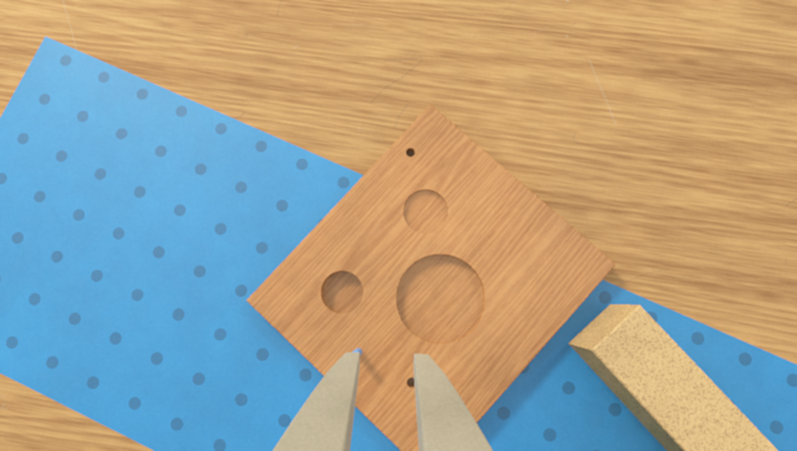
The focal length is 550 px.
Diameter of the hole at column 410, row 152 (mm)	6
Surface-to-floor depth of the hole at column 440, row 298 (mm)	6
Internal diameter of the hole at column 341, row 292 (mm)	26
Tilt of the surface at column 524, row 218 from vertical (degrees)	90
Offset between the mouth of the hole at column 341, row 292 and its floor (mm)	9
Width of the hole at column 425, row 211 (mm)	28
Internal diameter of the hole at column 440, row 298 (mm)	54
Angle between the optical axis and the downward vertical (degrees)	8
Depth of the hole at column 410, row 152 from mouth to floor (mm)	9
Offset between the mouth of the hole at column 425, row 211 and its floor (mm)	3
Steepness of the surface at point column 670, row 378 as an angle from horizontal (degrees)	0
